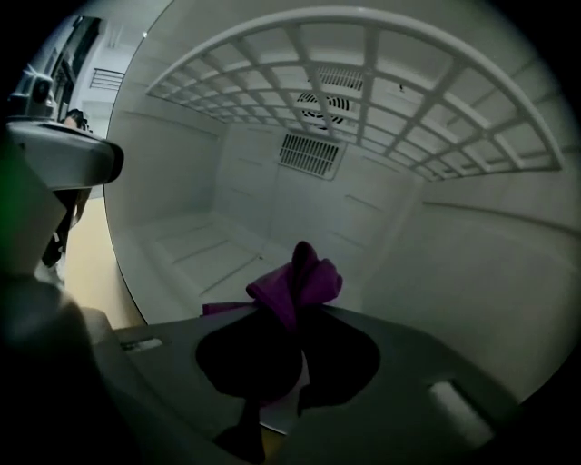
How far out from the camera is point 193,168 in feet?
0.676

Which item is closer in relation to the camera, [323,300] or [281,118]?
[323,300]

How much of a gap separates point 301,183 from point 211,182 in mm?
193

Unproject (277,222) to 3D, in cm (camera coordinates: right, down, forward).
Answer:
(-2.7, -2.0, 23.5)

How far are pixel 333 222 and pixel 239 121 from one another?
246 mm

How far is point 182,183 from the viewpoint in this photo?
202 mm

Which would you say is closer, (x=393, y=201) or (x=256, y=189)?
(x=393, y=201)

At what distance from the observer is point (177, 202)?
207 mm

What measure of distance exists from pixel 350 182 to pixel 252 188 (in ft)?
0.542

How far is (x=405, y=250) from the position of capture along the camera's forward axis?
139 millimetres

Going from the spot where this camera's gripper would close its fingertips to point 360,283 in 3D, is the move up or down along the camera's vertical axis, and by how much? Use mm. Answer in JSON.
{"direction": "down", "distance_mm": 28}

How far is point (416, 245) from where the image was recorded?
0.400 feet

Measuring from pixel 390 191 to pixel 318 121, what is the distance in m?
0.132

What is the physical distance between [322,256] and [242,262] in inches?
5.20

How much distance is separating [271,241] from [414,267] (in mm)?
214

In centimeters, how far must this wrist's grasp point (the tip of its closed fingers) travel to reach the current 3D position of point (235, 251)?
16.0

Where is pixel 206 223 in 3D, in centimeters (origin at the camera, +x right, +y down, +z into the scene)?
(-18.0, -2.2, 26.0)

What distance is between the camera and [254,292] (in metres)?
0.087

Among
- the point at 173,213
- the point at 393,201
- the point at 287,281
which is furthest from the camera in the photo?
the point at 173,213

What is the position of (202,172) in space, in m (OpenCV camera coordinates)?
(-0.175, -0.122, 0.226)

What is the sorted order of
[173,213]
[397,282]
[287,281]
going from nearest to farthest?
[287,281] → [397,282] → [173,213]

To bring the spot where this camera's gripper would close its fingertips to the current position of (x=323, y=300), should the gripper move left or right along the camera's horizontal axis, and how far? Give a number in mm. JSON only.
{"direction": "right", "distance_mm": 30}

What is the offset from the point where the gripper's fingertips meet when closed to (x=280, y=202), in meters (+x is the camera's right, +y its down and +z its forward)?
(-0.013, -0.105, 0.118)

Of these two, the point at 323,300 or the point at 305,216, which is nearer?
the point at 323,300

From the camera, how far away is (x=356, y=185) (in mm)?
178

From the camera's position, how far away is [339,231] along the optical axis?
7.93 inches

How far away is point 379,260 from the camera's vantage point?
18.6cm
